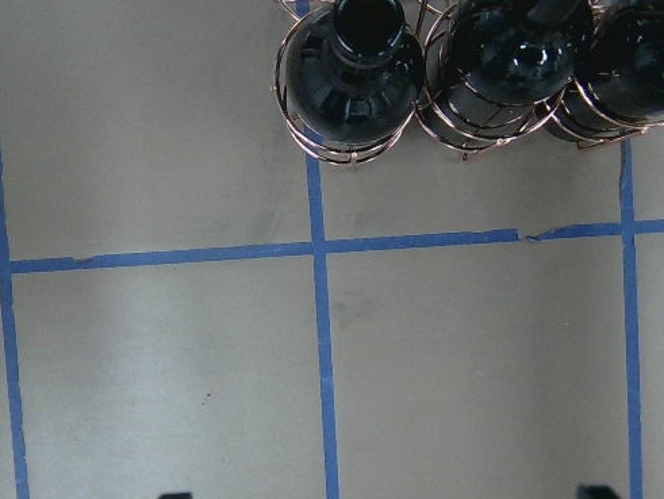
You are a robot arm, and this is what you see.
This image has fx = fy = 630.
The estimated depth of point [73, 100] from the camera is 0.484 m.
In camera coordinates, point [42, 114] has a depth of 0.484 m.
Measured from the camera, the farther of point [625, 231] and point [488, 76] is point [625, 231].
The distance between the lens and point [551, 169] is 0.477 m.
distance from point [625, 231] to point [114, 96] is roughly 0.405 m
